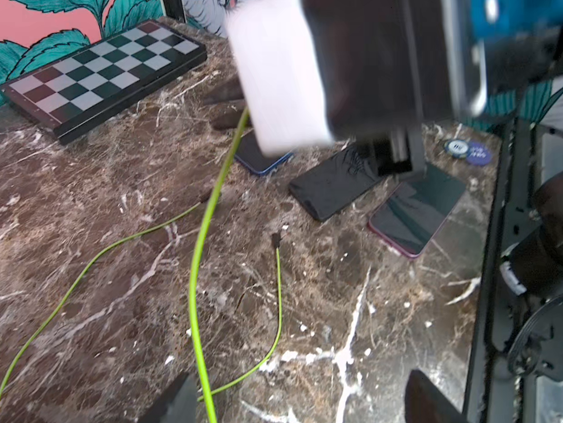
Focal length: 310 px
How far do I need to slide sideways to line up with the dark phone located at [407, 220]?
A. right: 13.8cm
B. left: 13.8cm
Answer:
A
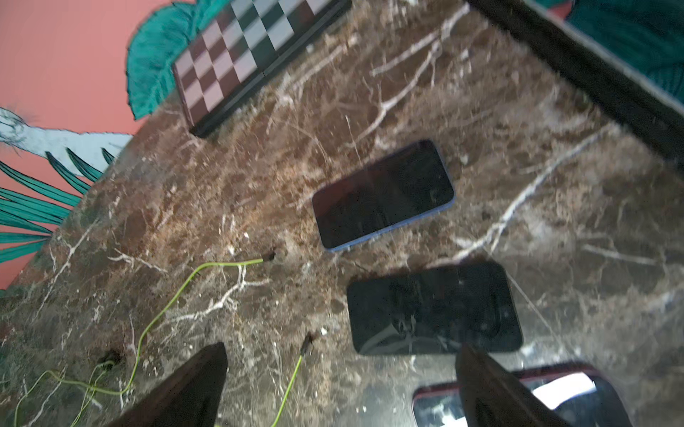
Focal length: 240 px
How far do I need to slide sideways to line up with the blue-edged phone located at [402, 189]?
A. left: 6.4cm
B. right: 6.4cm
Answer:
B
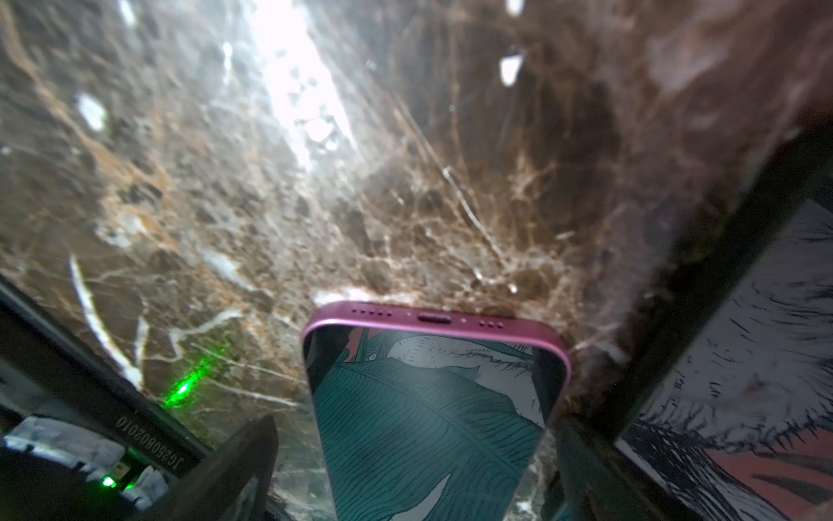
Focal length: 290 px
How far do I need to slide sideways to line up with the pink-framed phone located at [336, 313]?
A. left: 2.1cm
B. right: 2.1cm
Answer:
A
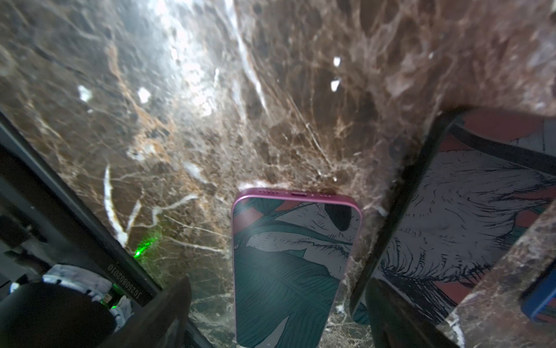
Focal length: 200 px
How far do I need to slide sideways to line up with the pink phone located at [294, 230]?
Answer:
right: 1.0cm
